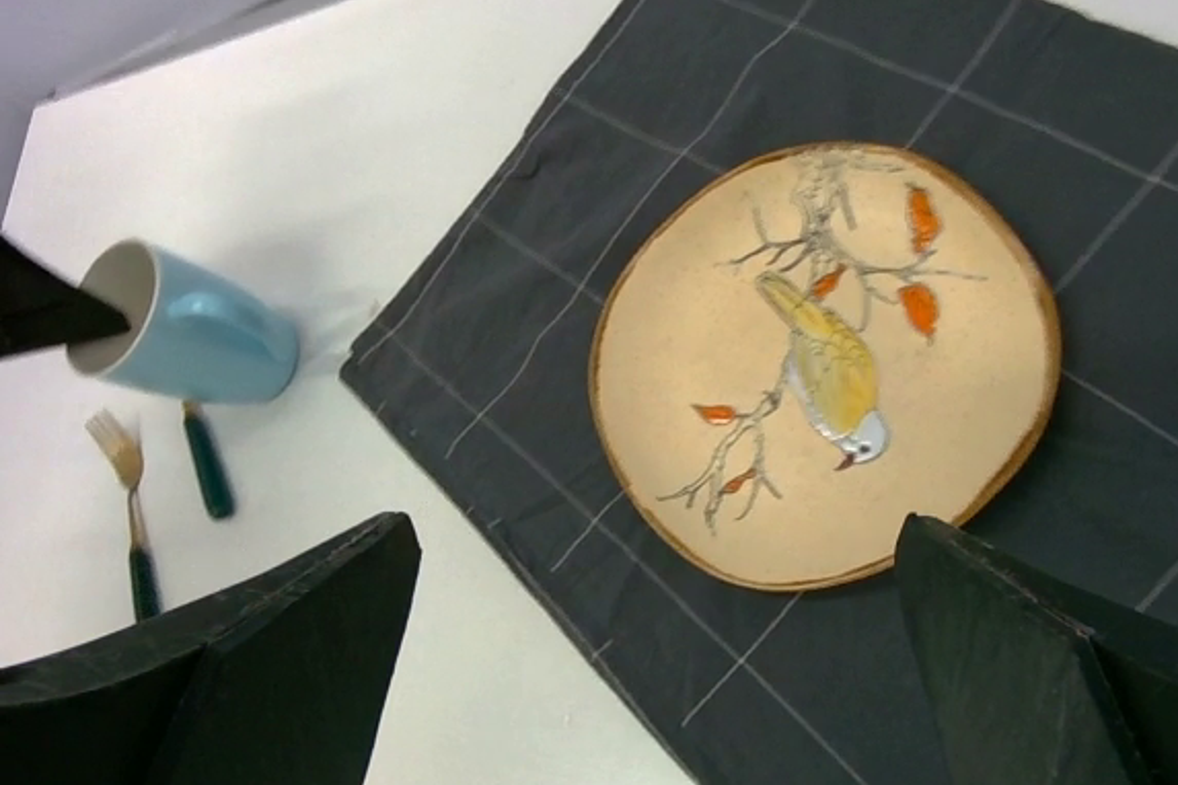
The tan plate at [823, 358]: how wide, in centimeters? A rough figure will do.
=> 19 cm
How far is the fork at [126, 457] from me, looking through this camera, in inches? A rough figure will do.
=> 22 in.
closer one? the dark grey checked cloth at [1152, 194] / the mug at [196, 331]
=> The dark grey checked cloth is closer to the camera.
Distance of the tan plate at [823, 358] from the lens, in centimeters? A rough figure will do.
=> Roughly 36 cm from the viewpoint.
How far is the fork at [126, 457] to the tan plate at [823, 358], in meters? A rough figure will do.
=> About 0.50 m.
